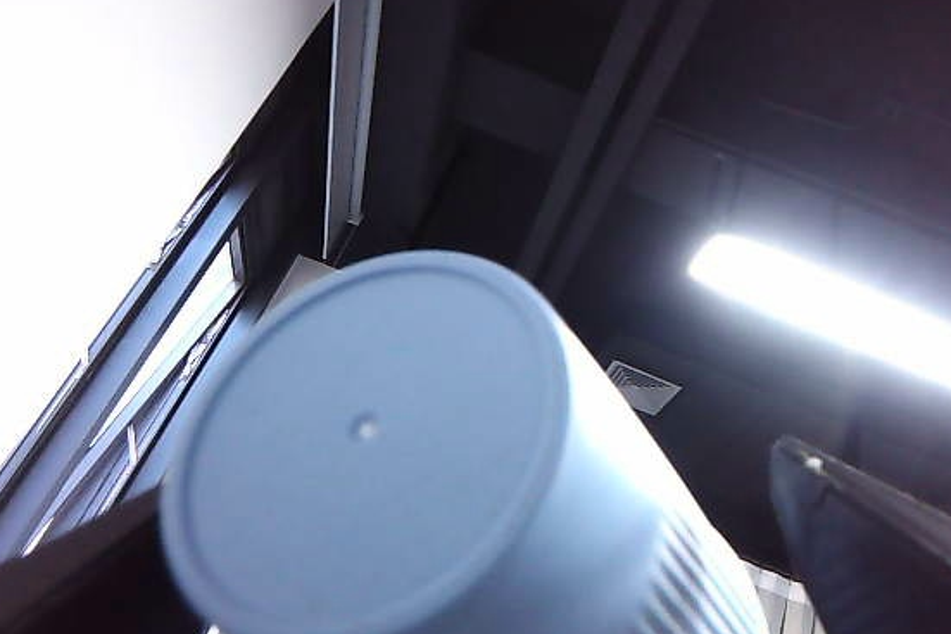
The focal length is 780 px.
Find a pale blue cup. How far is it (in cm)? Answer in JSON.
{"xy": [411, 482], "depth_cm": 8.4}
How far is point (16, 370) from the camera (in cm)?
132.7
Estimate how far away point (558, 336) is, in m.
0.090
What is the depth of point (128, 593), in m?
0.090
